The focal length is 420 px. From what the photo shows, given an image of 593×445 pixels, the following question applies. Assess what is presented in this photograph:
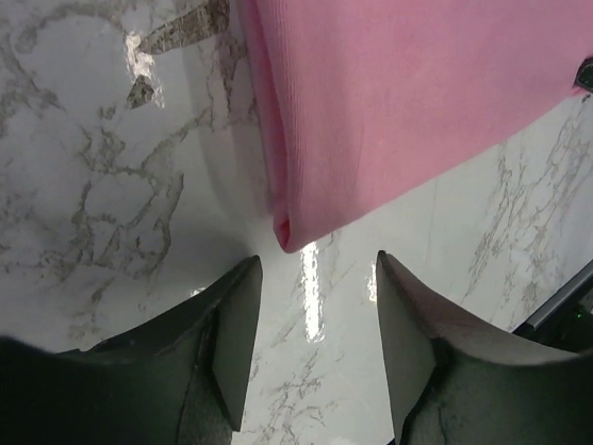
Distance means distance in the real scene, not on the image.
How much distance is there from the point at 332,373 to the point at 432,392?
0.154 metres

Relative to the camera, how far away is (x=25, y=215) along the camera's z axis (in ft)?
0.338

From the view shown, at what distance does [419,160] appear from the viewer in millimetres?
171

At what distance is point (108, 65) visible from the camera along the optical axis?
99 mm

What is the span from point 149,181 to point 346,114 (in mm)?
65

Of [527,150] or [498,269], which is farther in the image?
[498,269]

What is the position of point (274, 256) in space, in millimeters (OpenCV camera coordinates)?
(-8, 13, 158)

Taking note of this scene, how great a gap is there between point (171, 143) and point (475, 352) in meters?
0.092

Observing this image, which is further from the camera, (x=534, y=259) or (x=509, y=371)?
(x=534, y=259)

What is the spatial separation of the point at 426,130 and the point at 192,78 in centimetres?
9.7

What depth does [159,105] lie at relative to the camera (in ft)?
0.362

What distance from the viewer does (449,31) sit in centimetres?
15.2

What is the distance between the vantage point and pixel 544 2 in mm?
182

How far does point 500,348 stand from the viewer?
67mm

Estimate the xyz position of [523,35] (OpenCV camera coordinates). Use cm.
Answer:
(10.4, -8.6, 18.2)

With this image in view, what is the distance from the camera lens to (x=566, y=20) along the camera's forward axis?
0.198m

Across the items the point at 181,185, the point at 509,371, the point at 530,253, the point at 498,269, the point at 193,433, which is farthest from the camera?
the point at 530,253

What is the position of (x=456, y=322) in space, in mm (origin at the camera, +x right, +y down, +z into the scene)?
(33, 21, 86)

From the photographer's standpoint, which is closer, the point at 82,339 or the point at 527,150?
the point at 82,339

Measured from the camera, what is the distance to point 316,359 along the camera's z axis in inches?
8.09

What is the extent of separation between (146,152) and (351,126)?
6.6 cm

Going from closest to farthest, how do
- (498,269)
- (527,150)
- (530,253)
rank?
(527,150) < (498,269) < (530,253)

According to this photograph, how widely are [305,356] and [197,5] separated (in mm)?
153
